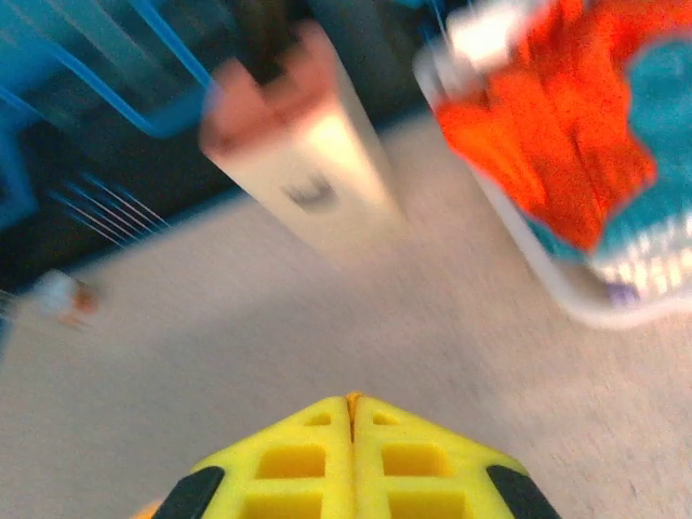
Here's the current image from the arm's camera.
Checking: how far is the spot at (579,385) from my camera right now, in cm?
35.2 centimetres
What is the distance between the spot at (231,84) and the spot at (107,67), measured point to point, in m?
0.193 metres
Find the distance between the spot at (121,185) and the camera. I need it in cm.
64.7 centimetres
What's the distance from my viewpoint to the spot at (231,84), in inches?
16.6 inches
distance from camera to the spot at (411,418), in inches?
3.1 inches
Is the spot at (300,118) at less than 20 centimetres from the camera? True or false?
false
